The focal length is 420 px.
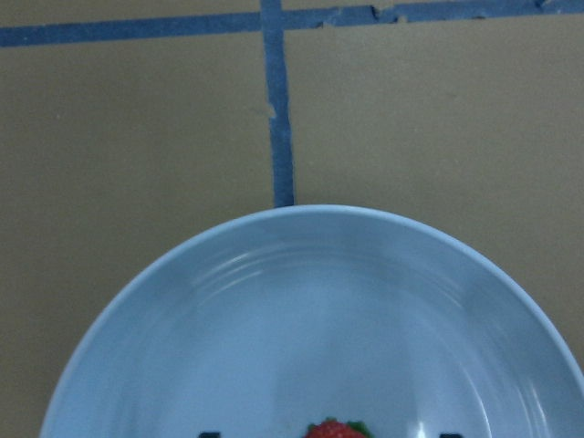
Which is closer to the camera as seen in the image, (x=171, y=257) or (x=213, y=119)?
(x=171, y=257)

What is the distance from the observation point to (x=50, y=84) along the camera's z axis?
19.0 centimetres

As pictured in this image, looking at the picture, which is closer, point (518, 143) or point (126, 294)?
point (126, 294)

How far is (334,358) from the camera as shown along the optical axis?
0.570ft

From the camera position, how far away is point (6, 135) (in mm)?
187

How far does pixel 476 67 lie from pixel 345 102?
0.063 metres

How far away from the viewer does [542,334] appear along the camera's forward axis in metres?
0.153

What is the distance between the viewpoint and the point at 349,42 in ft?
0.640

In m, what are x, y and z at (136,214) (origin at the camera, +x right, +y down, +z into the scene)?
(-0.068, -0.001, 0.183)

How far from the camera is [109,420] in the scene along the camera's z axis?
6.23 inches

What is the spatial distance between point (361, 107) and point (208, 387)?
137 millimetres

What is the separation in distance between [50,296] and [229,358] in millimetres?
80

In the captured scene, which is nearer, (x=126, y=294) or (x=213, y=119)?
(x=126, y=294)

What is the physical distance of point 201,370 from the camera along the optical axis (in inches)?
6.74

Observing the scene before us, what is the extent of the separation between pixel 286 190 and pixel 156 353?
8.5 cm

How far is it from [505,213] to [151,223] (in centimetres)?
15.5

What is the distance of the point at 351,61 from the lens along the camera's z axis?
194mm

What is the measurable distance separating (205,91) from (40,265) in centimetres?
10.4

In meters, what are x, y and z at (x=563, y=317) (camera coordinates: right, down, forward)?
(0.115, 0.042, 0.179)

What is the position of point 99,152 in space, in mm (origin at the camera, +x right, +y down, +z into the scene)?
(-86, -29, 186)

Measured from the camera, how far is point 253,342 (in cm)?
17.4
